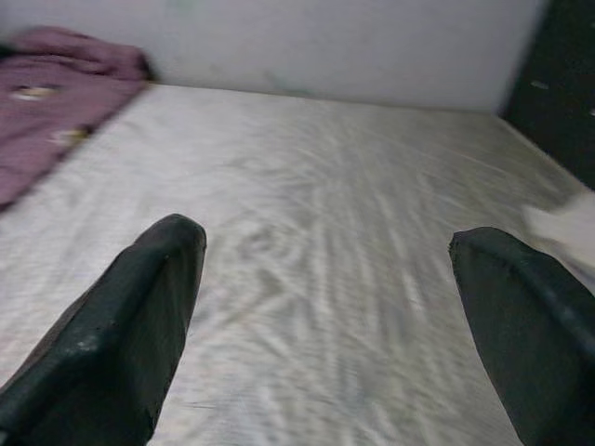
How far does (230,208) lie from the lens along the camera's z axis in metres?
0.753

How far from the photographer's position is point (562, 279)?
0.071 m

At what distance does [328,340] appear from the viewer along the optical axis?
20.68 inches

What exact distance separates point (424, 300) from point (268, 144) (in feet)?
1.923

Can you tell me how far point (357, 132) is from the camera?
1.131 metres

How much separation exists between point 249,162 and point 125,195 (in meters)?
0.290

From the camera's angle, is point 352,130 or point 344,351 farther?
point 352,130

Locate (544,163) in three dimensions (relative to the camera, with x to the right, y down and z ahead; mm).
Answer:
(702, -159, 1080)

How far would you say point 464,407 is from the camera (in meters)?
0.465

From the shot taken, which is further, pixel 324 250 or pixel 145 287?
pixel 324 250

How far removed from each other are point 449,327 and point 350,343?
160 millimetres

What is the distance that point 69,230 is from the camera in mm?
659

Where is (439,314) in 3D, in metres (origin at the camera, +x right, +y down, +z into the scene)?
(0.218, 0.148, 0.584)

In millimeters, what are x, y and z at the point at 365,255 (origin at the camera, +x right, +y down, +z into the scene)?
(121, 67, 679)

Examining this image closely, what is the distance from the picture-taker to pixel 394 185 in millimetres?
897

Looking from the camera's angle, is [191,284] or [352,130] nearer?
[191,284]

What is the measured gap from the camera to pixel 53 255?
60.8 cm

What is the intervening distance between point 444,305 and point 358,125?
0.714m

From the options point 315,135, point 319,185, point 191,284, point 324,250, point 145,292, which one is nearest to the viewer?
point 145,292

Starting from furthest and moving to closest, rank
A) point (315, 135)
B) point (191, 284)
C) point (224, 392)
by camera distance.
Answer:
point (315, 135) > point (224, 392) > point (191, 284)

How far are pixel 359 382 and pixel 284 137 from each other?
72.8 cm

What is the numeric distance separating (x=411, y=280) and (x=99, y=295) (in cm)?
62.5

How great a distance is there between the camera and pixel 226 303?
1.836ft
